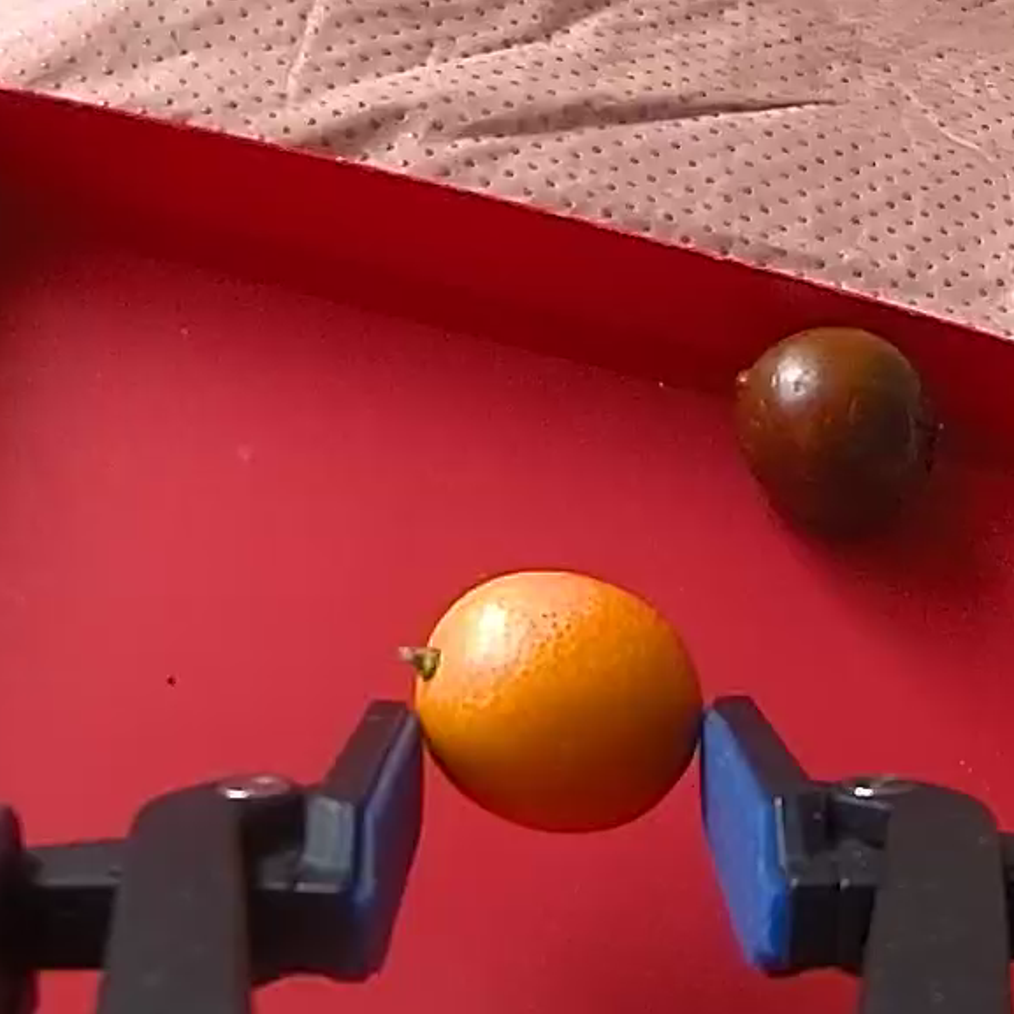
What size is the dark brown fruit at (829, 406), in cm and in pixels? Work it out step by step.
Real size ≈ 4.2 cm
Edges: (808, 330), (866, 536)
Size in the image = √((866 - 808)² + (536 - 330)²) = 214 px
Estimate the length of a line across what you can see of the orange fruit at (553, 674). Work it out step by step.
Real size ≈ 3.1 cm
Edges: (539, 572), (575, 833)
Size in the image = √((575 - 539)² + (833 - 572)²) = 263 px
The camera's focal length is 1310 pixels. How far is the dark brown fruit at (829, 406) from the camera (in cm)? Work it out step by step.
Distance from the camera = focal length · real size / size in the image = 1310 · 4.2 / 214 = 25.7 cm
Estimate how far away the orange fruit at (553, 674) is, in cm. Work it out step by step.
Distance from the camera = focal length · real size / size in the image = 1310 · 3.1 / 263 = 15.4 cm
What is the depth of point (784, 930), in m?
0.099
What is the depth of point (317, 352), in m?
0.262
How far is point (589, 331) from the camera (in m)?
0.271
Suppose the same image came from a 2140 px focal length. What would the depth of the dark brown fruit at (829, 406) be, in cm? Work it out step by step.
Distance from the camera = focal length · real size / size in the image = 2140 · 4.2 / 214 = 42.0 cm
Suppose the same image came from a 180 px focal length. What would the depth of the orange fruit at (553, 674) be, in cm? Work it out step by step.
Distance from the camera = focal length · real size / size in the image = 180 · 3.1 / 263 = 2.1 cm
